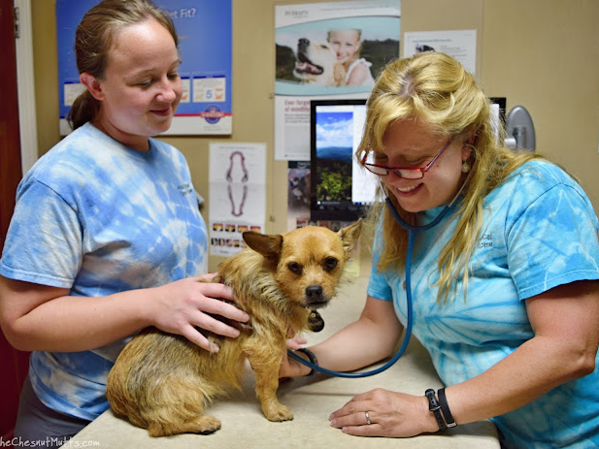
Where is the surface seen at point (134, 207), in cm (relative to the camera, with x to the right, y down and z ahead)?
(-40, -4, 118)

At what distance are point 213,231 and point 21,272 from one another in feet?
3.98

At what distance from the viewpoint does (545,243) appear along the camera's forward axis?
98cm

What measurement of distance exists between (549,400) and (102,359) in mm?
1041

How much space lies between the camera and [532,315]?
996 mm

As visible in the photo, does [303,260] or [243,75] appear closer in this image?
[303,260]

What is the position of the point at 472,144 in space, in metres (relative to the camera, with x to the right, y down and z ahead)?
(0.39, -0.18, 1.10)

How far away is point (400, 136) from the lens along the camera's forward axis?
3.45 ft

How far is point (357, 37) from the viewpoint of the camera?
197 centimetres

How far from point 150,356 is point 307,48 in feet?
4.77

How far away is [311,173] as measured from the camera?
206cm

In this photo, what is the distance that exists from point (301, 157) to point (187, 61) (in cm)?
67

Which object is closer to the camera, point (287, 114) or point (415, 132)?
point (415, 132)

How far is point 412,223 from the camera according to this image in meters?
1.26

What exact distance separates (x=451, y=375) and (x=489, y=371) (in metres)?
0.16

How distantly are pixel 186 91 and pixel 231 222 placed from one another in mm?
618

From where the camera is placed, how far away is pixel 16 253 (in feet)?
3.36

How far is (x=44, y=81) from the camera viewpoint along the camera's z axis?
233cm

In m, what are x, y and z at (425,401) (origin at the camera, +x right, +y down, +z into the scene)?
(0.28, 0.39, 1.06)

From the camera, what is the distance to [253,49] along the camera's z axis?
6.81 feet

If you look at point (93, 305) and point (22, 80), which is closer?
point (93, 305)
